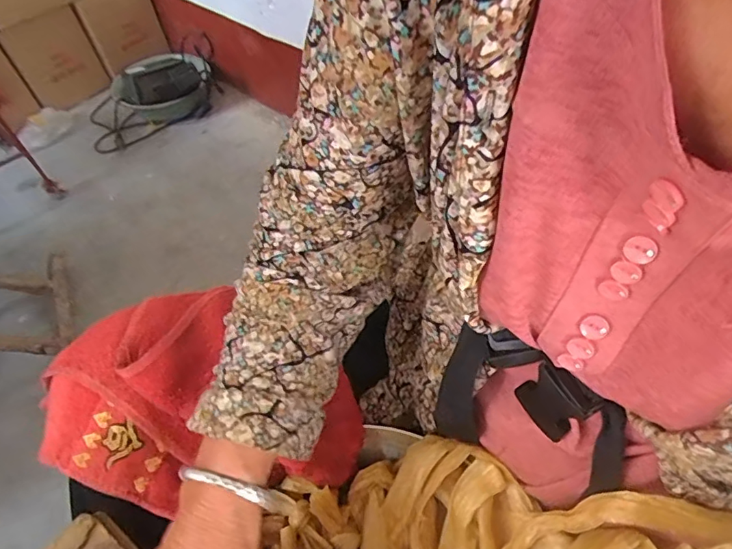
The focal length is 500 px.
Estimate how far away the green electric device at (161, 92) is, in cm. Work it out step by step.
Edge pixels: (113, 97), (210, 66)
Actual span ≈ 27.5 cm
Span in pixels = √((210 − 113)² + (97 − 66)²) = 102 px
Distance = focal length × actual span / span in pixels = 500 × 27.5 / 102 = 134.8 cm
